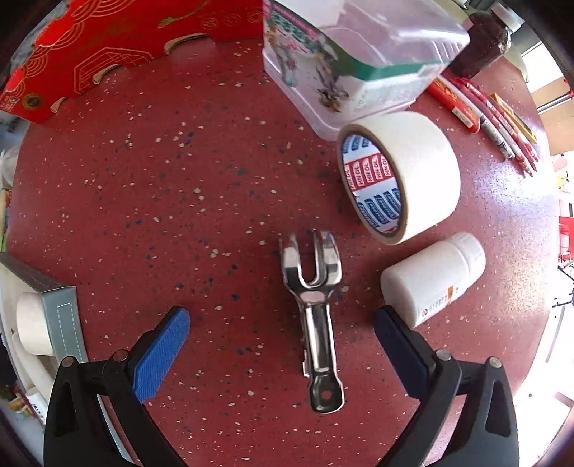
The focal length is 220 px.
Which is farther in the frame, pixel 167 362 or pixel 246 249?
pixel 246 249

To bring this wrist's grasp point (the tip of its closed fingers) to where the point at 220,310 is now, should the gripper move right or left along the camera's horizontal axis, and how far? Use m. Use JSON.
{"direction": "left", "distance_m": 0.033}

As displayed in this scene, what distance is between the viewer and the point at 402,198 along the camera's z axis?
0.208 ft

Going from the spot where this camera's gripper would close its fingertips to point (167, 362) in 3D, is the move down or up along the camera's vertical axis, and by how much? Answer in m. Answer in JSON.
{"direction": "down", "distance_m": 0.019}

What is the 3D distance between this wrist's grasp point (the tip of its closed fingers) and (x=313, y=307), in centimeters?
3.9

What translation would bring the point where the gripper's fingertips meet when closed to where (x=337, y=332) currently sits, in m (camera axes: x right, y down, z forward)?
(0.032, 0.015, -0.016)

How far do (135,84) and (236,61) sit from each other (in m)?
0.083

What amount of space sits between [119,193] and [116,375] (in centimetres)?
10.9

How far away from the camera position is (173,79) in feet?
0.354

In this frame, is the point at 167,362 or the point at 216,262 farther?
the point at 216,262

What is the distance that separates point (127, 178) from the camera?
11.0 centimetres

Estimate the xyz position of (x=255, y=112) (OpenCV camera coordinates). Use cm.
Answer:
(-1.5, -7.6, 11.0)

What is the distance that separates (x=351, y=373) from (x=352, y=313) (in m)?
0.041

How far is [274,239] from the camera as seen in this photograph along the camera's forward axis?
0.113 meters

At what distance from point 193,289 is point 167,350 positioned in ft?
0.126

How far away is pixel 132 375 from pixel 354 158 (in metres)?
0.131

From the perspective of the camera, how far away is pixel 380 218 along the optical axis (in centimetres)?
9.5

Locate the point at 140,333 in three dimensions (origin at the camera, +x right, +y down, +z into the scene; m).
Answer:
(-0.092, 0.058, 0.113)

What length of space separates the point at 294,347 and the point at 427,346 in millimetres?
72

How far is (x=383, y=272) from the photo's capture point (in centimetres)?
10.3

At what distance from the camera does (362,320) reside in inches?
4.52

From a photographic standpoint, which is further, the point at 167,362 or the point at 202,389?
the point at 202,389

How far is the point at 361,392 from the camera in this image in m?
0.116

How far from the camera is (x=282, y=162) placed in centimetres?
11.1

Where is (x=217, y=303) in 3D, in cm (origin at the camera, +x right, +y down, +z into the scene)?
(-3.5, 3.2, 11.3)
